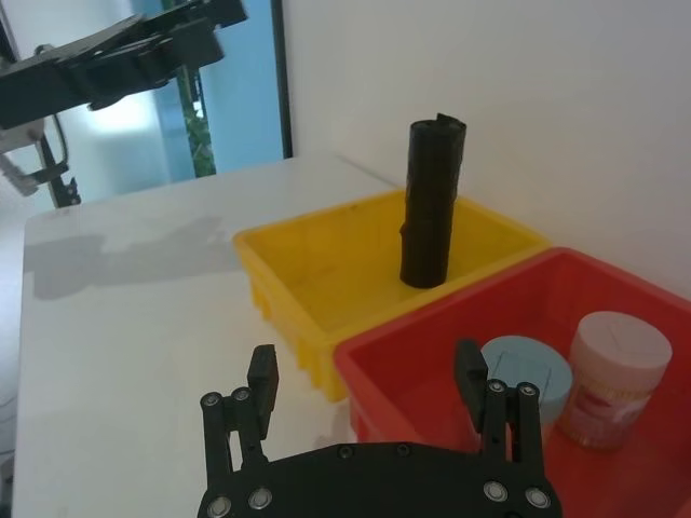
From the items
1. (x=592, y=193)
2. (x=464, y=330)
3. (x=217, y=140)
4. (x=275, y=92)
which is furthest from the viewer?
(x=217, y=140)

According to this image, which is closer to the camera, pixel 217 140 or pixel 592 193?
pixel 592 193

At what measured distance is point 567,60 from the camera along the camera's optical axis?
0.40 metres

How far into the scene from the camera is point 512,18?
432mm

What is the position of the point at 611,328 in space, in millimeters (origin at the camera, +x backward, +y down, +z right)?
(-263, 44, 166)

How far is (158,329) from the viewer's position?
400 millimetres

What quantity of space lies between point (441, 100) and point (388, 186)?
17.0 cm

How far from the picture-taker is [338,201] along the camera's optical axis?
0.63 meters

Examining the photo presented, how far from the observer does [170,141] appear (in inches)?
90.64

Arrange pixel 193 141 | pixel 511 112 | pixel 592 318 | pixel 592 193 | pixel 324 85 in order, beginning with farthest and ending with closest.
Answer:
pixel 193 141
pixel 324 85
pixel 511 112
pixel 592 193
pixel 592 318

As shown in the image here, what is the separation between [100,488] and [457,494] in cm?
26.8

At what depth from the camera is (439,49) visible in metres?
0.52

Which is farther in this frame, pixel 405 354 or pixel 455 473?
pixel 405 354

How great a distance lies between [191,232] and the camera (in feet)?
1.84

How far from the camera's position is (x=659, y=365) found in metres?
0.24

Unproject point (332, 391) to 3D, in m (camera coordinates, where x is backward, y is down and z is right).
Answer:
(-0.316, 0.099, -0.010)

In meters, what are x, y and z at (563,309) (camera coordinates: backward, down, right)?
(-0.380, 0.046, 0.195)

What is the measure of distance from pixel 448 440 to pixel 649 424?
0.471 feet

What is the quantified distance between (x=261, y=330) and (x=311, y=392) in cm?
8.9

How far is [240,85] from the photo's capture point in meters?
1.13

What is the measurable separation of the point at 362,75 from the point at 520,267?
452 mm

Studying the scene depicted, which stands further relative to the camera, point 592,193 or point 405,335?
point 592,193

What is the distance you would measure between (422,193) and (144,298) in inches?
11.88
